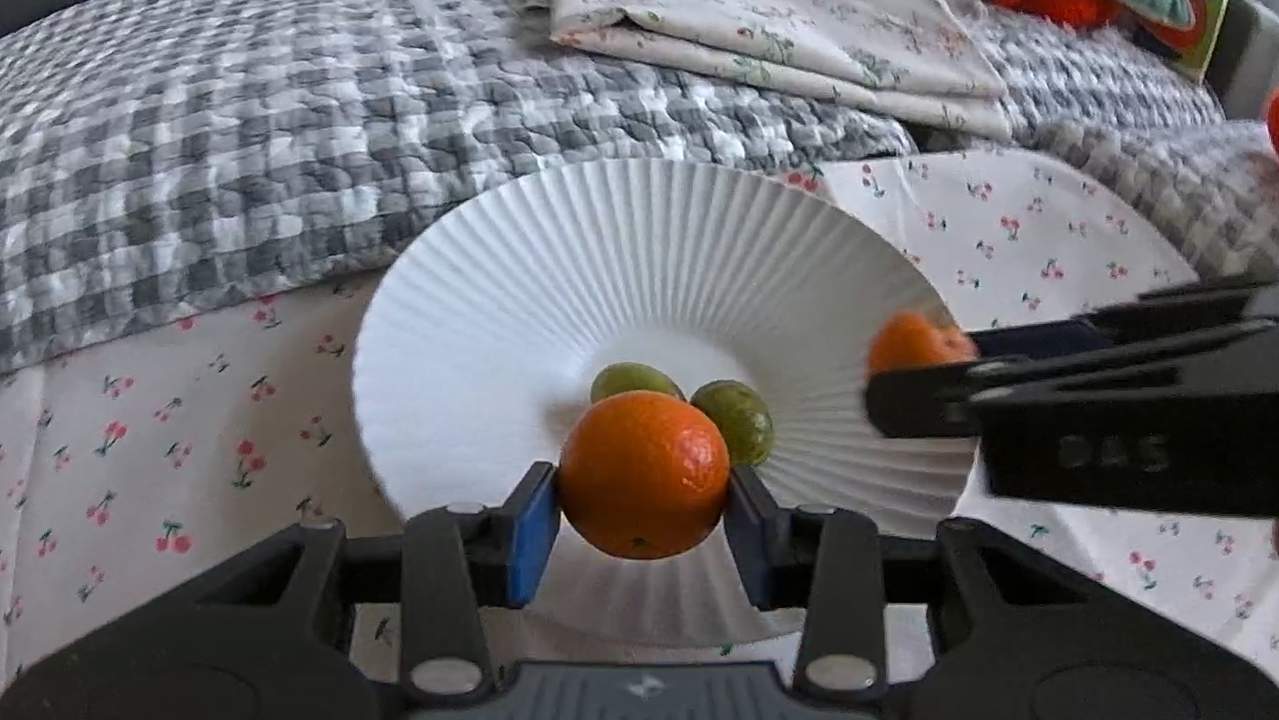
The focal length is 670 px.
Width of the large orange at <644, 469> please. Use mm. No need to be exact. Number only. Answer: 34
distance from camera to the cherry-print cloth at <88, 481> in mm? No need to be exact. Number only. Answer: 194
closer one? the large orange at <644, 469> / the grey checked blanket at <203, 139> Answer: large orange
